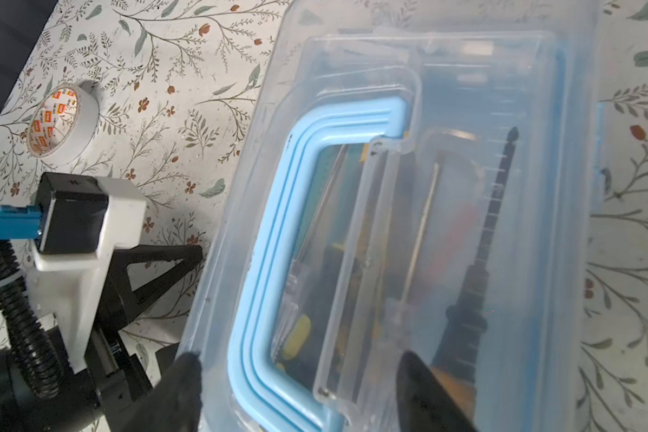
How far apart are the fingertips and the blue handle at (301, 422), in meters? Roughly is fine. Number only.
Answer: 0.05
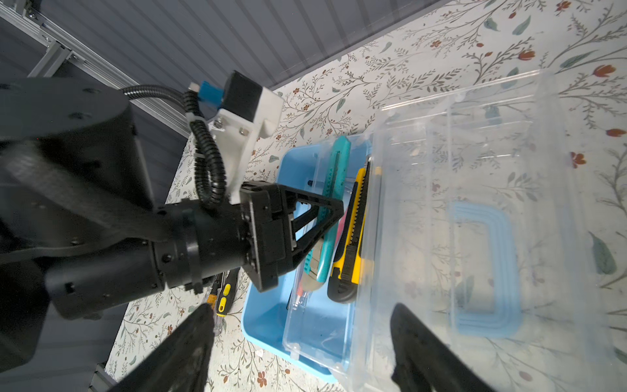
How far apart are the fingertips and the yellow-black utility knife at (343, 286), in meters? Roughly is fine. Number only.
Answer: 0.14
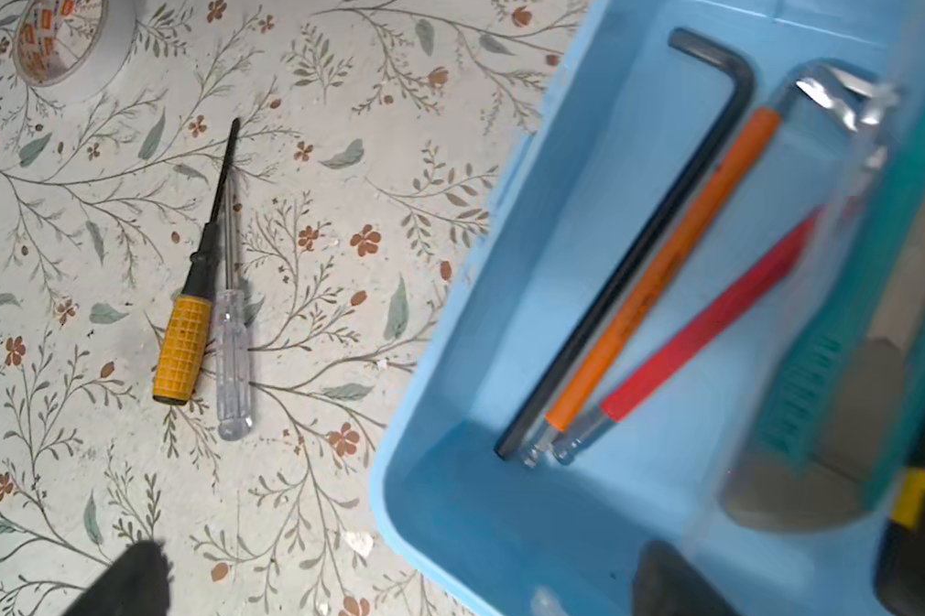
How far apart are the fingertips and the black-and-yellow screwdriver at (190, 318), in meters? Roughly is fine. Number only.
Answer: 0.27
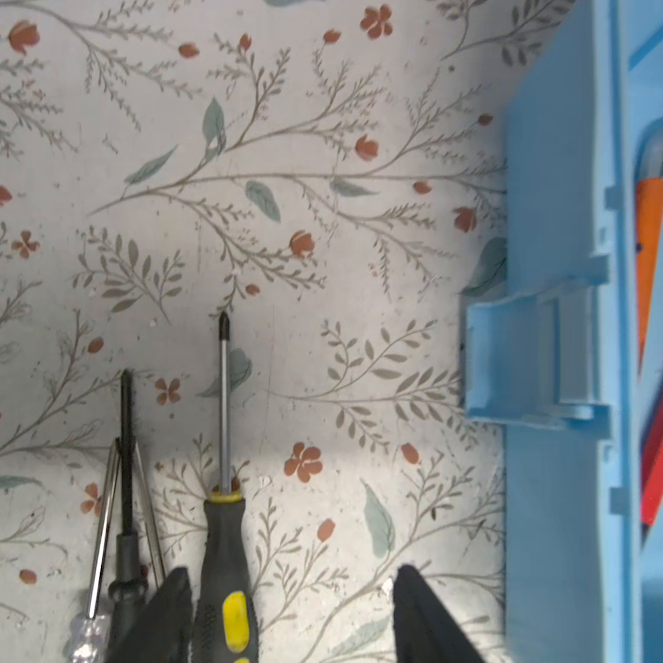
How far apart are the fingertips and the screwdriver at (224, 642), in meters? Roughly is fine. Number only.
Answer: 0.08
